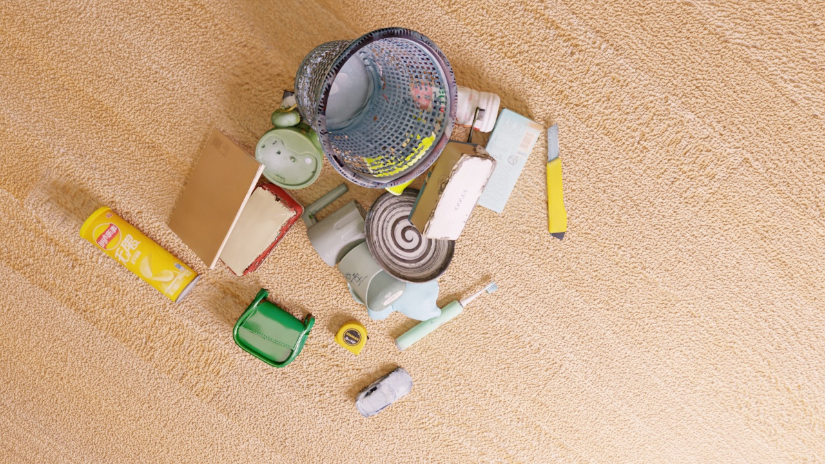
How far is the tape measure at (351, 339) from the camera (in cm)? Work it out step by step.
Edge pixels: (340, 327), (365, 343)
Real span across the line of sight ≈ 5.7 cm
Span in the image = sqrt((365 - 340)^2 + (343 - 327)^2) = 30 px
Focal length ≈ 590 px
Distance = focal length * real span / span in the image = 590 * 5.7 / 30 = 112.1 cm
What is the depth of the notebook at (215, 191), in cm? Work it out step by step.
Edge pixels: (239, 147), (188, 247)
Real span across the line of sight ≈ 20.0 cm
Span in the image = sqrt((239 - 188)^2 + (247 - 147)^2) = 112 px
Distance = focal length * real span / span in the image = 590 * 20.0 / 112 = 105.4 cm
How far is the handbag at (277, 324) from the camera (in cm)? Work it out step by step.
Edge pixels: (242, 313), (303, 346)
Real span across the line of sight ≈ 13.1 cm
Span in the image = sqrt((303 - 242)^2 + (346 - 313)^2) = 69 px
Distance = focal length * real span / span in the image = 590 * 13.1 / 69 = 112.0 cm
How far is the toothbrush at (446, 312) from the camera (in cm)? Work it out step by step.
Edge pixels: (396, 347), (494, 282)
Real span across the line of sight ≈ 22.3 cm
Span in the image = sqrt((494 - 396)^2 + (347 - 282)^2) = 118 px
Distance = focal length * real span / span in the image = 590 * 22.3 / 118 = 111.5 cm
